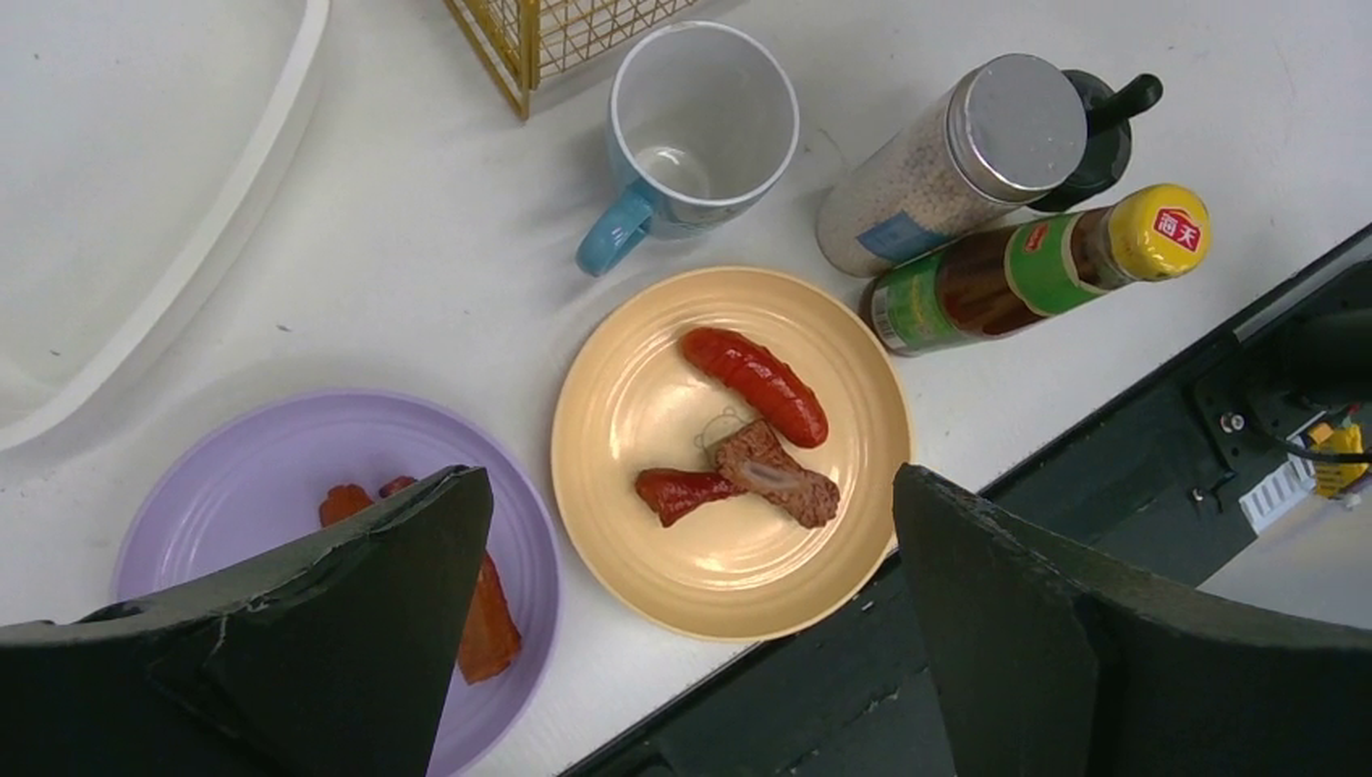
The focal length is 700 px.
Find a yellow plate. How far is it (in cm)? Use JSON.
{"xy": [735, 575], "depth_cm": 38.5}
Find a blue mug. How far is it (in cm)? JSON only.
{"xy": [702, 128], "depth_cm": 36.6}
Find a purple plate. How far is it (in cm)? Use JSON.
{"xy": [230, 505], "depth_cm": 33.4}
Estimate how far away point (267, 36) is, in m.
0.355
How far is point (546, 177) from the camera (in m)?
0.385
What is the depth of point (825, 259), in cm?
41.8
